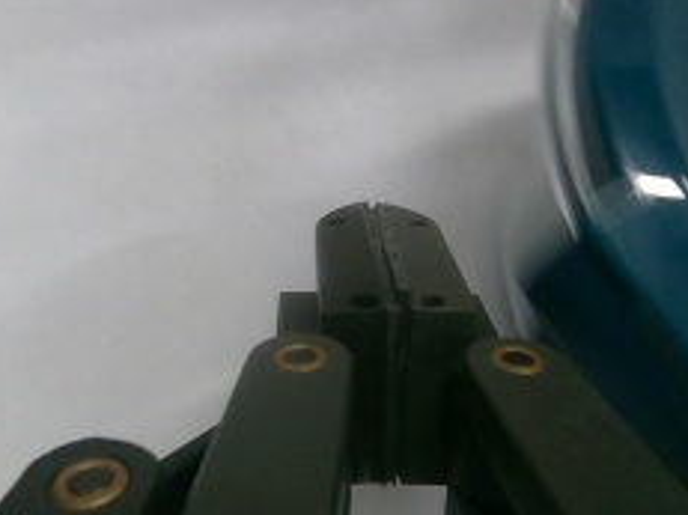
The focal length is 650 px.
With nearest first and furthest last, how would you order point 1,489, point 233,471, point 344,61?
point 233,471, point 1,489, point 344,61

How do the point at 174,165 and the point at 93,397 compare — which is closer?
the point at 93,397

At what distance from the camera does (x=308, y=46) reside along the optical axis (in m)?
0.164

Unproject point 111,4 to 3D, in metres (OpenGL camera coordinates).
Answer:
(-0.057, 0.062, -0.157)

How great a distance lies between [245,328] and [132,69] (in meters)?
0.068

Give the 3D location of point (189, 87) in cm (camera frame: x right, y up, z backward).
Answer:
(-3.6, 4.0, -15.1)

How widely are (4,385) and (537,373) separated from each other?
0.310 ft

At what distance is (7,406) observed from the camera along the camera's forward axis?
113 millimetres

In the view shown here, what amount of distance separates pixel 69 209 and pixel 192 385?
46mm

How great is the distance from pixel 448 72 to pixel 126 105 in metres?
0.081

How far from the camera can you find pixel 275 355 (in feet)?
0.256

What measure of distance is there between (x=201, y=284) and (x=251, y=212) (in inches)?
0.80

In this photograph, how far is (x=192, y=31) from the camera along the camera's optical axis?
158mm

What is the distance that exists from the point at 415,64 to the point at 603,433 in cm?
12.4

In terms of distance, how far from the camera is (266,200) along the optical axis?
0.143 meters

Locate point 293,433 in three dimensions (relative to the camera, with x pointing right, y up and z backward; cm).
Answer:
(-0.5, -1.8, -6.5)

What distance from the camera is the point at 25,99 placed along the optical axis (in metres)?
0.142

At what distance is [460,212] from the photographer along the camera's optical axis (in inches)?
5.94

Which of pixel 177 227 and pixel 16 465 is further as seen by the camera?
pixel 177 227

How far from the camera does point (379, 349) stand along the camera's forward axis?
8.5 centimetres

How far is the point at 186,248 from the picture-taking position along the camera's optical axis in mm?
135

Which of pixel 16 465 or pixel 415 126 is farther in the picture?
pixel 415 126

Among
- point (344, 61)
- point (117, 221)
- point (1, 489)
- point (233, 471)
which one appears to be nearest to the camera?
point (233, 471)
